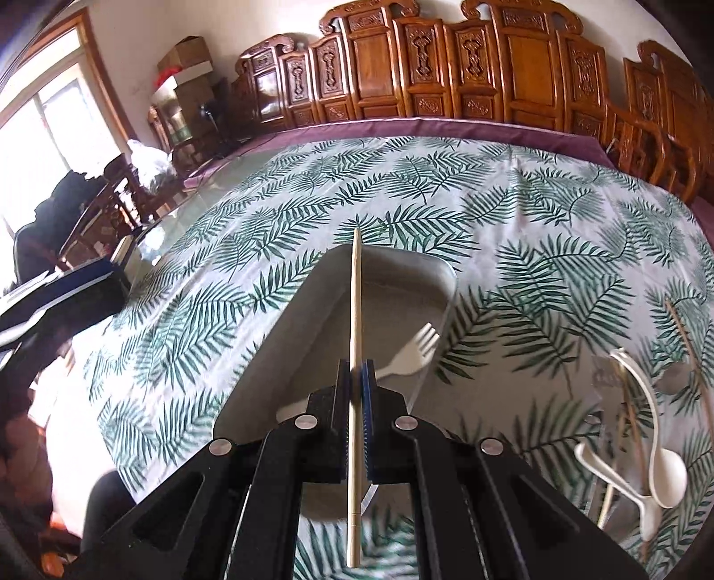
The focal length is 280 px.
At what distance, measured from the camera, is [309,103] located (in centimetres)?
120.4

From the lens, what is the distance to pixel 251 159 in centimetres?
74.3

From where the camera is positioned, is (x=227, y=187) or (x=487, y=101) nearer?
(x=227, y=187)

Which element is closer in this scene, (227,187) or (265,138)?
(227,187)

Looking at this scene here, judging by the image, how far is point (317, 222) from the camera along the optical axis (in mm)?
388

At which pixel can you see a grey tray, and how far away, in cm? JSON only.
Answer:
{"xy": [285, 321], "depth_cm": 22.1}

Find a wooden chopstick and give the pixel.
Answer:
[355, 312]

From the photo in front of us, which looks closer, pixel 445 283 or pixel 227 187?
pixel 445 283

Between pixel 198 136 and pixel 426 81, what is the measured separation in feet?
4.54

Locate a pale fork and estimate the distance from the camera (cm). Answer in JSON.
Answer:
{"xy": [408, 354], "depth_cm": 22.1}

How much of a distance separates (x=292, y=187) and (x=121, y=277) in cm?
41.5

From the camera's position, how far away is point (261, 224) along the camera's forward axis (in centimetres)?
42.8

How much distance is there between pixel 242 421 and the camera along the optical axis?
0.19 meters

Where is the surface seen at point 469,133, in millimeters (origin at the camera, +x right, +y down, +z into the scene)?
(402, -591, 778)

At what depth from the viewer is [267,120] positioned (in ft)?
4.58

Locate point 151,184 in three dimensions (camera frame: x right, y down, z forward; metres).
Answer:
(-1.290, -0.741, 1.272)

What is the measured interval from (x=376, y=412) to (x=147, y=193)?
1.82 m

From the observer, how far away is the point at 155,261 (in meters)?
0.49

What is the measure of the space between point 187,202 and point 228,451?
82.2 centimetres

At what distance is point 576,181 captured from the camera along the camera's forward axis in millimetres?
329
